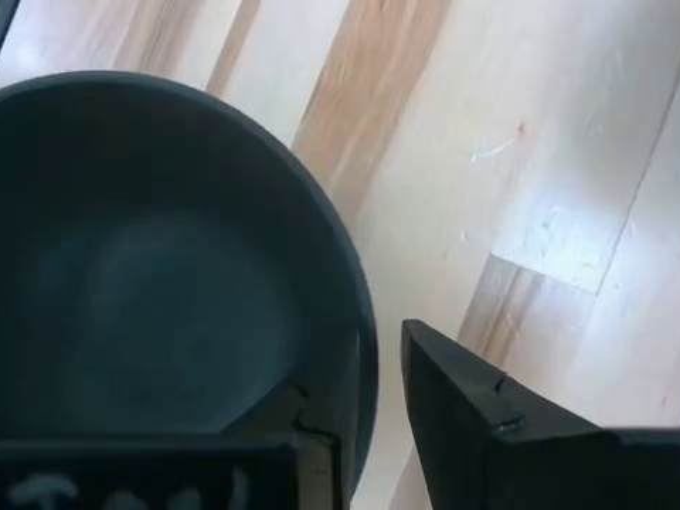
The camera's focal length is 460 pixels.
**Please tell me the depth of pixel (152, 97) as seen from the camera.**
It's roughly 12.8 centimeters from the lens.

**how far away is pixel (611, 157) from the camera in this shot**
That's 17.9 centimeters.

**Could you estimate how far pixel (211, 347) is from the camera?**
Estimated at 16.3 centimeters.

